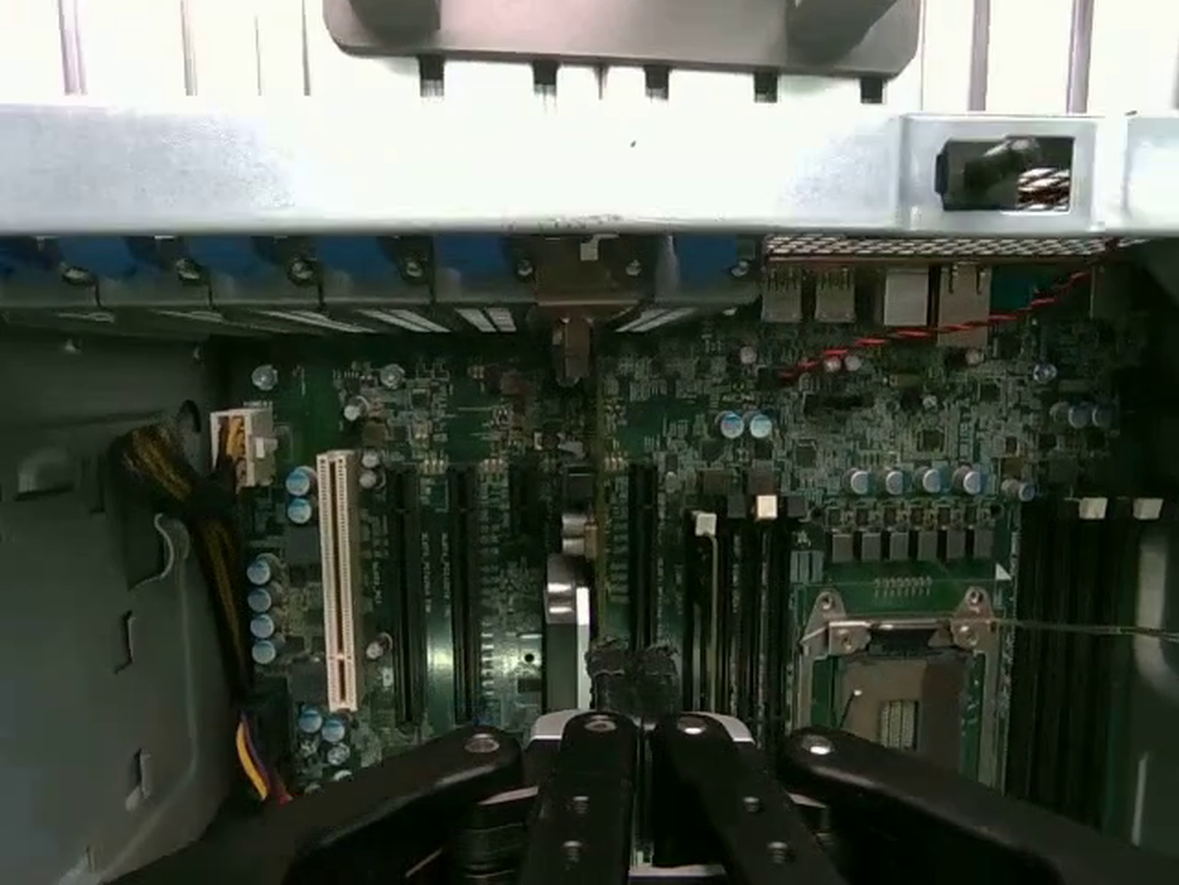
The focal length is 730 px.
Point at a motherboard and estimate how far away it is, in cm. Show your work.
Location: (750, 520)
Edges: (252, 552), (1018, 542)
Span in the image = √((1018 − 252)² + (552 − 542)²) = 766 px
True span ≈ 27.1 cm
Depth = focal length × true span / span in the image = 730 × 27.1 / 766 = 25.8 cm
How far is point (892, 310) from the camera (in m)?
0.222
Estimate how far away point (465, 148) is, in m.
0.093
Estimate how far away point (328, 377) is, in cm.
24.0
